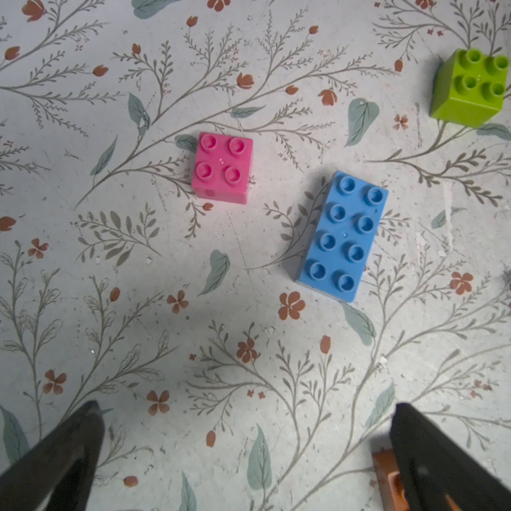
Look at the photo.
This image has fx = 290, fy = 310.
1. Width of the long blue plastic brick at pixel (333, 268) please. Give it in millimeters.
31 mm
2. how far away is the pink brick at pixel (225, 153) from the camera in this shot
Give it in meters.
0.164 m
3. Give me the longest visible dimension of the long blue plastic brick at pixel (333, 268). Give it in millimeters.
63 mm
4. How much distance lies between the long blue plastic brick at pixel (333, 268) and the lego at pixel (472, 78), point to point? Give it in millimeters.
132 mm
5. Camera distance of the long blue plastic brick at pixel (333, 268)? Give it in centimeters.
15.6 cm
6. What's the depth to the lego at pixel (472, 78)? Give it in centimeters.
16.6 cm
